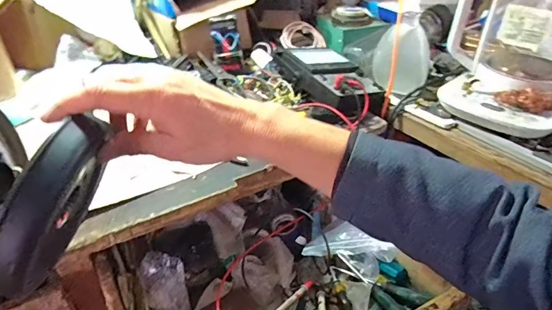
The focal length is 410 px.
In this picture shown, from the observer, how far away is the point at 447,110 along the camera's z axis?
2.028 feet

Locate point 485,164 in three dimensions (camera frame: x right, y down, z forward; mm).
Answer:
(292, 13, 566)

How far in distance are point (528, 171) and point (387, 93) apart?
0.252 m

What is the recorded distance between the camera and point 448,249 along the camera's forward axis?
340mm

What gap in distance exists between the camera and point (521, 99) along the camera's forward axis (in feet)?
1.883

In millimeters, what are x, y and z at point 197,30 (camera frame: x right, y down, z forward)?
(-144, -231, 771)

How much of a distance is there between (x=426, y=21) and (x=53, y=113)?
67.3cm

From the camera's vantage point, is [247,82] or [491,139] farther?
[247,82]

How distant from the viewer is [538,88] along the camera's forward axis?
57.0cm

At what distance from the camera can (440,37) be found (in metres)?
0.778

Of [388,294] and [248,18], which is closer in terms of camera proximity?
[388,294]

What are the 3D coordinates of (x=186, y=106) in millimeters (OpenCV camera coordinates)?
(-70, -38, 325)

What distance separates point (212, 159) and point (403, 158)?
16.4cm

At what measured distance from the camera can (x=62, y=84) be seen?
28.82 inches

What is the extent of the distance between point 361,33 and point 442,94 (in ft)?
0.748

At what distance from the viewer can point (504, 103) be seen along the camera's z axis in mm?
585

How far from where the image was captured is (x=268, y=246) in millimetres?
635

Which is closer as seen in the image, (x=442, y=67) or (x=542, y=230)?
(x=542, y=230)

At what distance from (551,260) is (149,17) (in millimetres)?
824

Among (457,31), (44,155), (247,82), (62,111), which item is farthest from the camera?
(247,82)

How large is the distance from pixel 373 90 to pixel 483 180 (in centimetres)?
35.9

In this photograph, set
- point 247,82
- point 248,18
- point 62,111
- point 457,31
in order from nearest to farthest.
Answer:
point 62,111 → point 457,31 → point 247,82 → point 248,18

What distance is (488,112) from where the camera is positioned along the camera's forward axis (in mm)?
573
